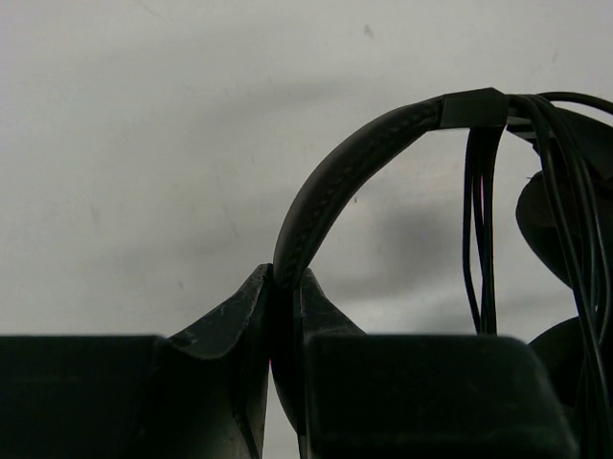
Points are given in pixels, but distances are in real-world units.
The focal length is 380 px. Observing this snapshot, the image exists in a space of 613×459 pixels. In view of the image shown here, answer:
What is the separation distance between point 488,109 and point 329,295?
0.684 ft

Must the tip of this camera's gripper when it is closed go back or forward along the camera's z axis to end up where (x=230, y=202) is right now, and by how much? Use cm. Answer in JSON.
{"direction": "forward", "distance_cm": 15.5}

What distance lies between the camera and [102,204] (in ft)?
1.012

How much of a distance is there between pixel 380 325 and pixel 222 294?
0.132 meters

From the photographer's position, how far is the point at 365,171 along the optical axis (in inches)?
4.65

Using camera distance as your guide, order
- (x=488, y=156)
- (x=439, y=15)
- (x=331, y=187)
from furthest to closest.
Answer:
(x=439, y=15) → (x=488, y=156) → (x=331, y=187)

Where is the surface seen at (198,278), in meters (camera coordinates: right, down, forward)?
(-0.083, 0.038, 0.308)

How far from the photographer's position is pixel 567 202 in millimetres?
127

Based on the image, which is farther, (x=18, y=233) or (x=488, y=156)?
(x=18, y=233)

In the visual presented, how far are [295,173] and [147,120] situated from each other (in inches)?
5.07

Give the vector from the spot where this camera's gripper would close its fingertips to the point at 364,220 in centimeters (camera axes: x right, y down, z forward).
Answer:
(5.8, -2.7, 15.3)

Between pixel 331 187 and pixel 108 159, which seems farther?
pixel 108 159

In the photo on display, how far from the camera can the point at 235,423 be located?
6.5 cm

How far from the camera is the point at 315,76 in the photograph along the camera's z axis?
0.979ft

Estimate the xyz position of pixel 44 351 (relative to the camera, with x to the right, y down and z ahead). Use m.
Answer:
(-0.023, 0.011, 0.034)

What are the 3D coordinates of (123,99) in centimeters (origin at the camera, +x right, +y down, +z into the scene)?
(-14.4, -10.9, 30.4)

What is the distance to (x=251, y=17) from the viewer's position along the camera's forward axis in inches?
11.73

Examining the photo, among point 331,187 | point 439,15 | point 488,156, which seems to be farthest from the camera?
point 439,15

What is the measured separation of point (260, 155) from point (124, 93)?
12.3 centimetres

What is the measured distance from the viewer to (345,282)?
305mm

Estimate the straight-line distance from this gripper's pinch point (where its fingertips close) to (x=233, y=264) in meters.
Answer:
0.165

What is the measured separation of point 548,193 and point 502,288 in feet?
0.655

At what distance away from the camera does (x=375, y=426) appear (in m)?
0.030

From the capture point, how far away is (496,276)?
30.1 centimetres

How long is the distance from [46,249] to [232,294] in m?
0.161

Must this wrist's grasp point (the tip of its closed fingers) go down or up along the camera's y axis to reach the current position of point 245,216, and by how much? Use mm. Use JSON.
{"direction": "up", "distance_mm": 30}
